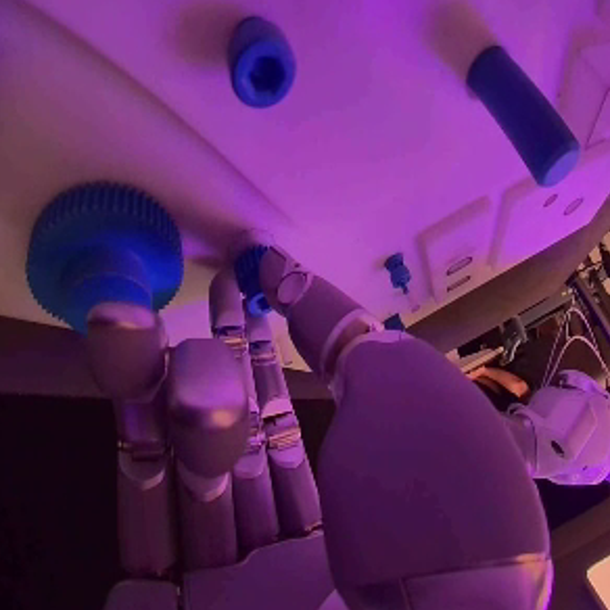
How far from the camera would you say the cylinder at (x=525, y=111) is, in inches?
About 2.3 inches from the camera.
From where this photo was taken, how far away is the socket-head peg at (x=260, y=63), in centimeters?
Approximately 5.0 centimeters.
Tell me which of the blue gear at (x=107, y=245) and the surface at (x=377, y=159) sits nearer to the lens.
It's the blue gear at (x=107, y=245).
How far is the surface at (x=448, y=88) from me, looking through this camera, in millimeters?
Approximately 78 millimeters.
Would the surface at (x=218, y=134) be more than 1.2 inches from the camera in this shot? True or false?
true
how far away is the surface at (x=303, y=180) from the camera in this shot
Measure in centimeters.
About 9.9 centimeters.
